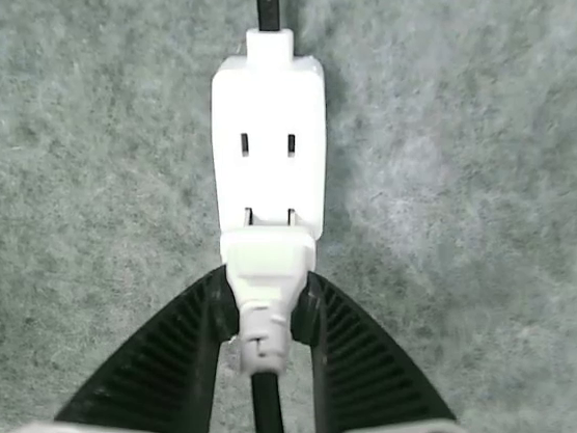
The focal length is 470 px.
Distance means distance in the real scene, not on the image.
Operator: Please determine how far apart point (52, 307) and point (401, 384) are.
Robot: 0.143 metres.
Operator: please estimate depth for point (401, 384)
Robot: 0.089 metres.
Operator: What's the camera depth reading for point (541, 81)?
Robot: 0.124 metres.
Operator: Quick one: depth of point (52, 307)?
Robot: 0.180 metres.
Operator: What distance is point (131, 81) from the camera at?
Robot: 0.136 metres.
Operator: What's the as-the-crow-flies distance from point (0, 20) to point (541, 81)?
Robot: 0.150 metres.
Operator: Depth order question: does point (449, 346) come after point (226, 111) going away from the camera?
Robot: Yes.
Operator: depth from camera for point (0, 20)
Robot: 0.132 metres.
